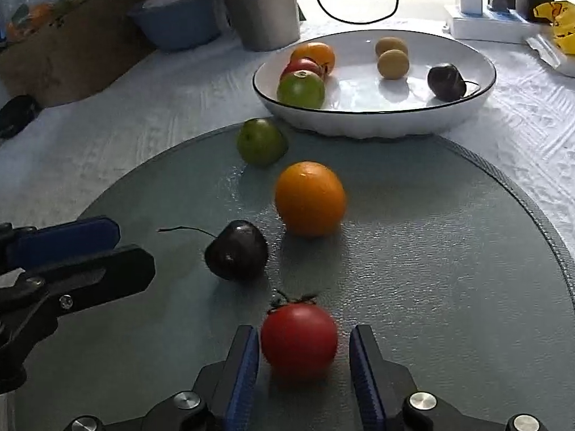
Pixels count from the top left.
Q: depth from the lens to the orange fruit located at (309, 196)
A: 14.9 cm
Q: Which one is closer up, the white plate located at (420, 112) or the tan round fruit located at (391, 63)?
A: the white plate
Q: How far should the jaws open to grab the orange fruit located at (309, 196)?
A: 3.2 cm
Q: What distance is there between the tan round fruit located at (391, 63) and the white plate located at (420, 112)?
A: 9.9 cm
